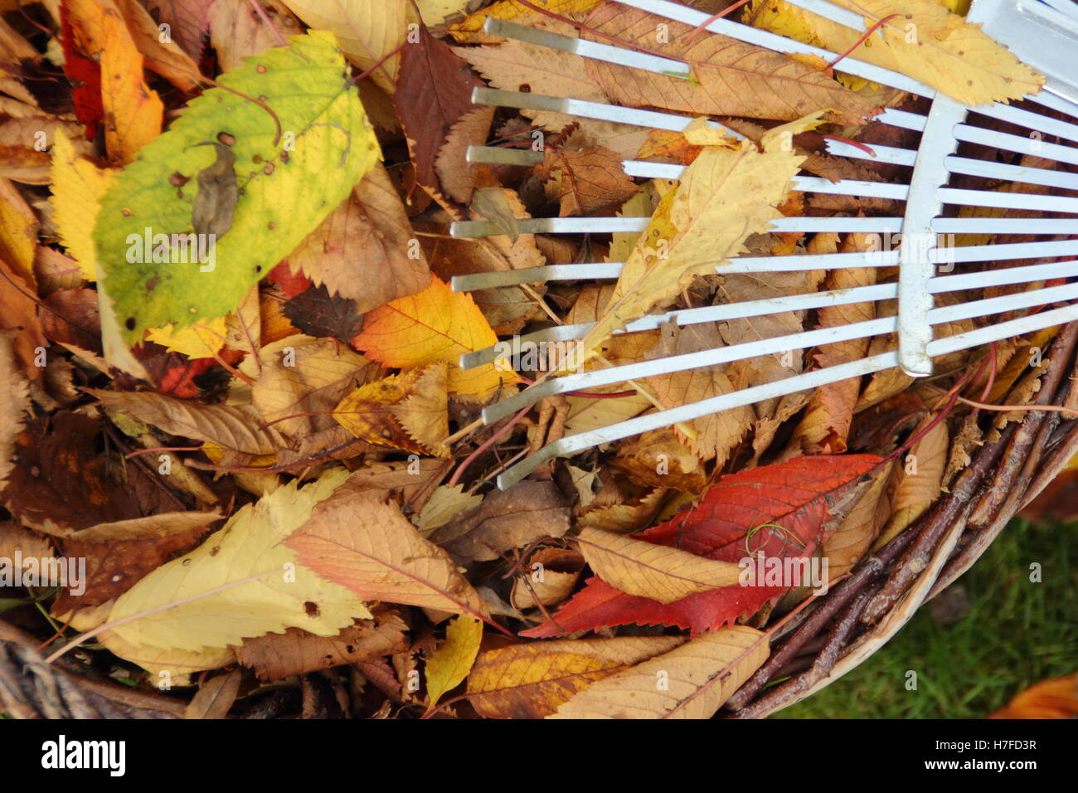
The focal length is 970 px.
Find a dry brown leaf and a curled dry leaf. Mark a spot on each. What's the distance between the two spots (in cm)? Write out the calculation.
Dry brown leaf: at (845, 391), depth ≈ 33.5 cm
Curled dry leaf: at (679, 678), depth ≈ 31.8 cm
Gap in the image plane ≈ 11.1 cm
Depth gap = 33.5 - 31.8 = 1.7 cm
Distance = √(gap in the image plane² + depth gap²) = √(11.1² + 1.7²) = 11.2 cm
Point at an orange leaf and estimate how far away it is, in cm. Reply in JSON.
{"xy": [434, 338], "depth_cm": 31.6}
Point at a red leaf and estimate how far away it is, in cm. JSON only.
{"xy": [725, 542], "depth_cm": 32.4}
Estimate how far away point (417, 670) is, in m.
0.335
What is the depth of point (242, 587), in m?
0.315
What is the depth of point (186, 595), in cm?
31.6
